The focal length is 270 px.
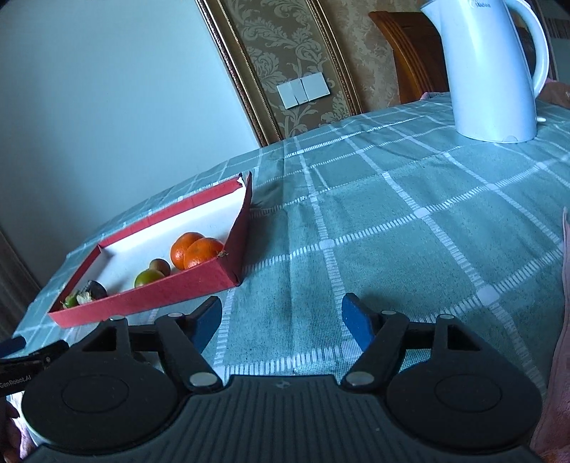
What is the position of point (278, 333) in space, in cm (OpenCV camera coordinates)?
(-0.3, 6.2, 16.7)

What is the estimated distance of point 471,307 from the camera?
0.406 ft

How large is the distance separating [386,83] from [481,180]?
930 millimetres

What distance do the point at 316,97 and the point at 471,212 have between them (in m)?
0.79

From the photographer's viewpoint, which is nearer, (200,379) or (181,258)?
(200,379)

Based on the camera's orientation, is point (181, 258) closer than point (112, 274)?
Yes

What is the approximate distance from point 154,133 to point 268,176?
0.62 m

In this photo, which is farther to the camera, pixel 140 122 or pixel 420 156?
pixel 140 122

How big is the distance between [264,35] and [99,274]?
2.728 ft

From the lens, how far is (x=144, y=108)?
2.481 feet

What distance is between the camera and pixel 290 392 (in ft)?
0.17

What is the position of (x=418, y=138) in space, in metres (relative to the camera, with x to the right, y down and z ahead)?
(0.210, -0.155, 0.353)

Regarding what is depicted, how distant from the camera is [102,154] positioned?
0.78 m

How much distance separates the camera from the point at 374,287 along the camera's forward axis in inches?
6.67

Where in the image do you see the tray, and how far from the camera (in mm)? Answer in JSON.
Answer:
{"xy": [150, 296], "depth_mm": 227}

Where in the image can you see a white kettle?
[492,67]

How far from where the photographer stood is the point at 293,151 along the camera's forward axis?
51.0cm

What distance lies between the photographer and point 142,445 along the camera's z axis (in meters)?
0.03

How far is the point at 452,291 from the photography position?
0.455ft

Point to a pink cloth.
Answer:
(559, 391)
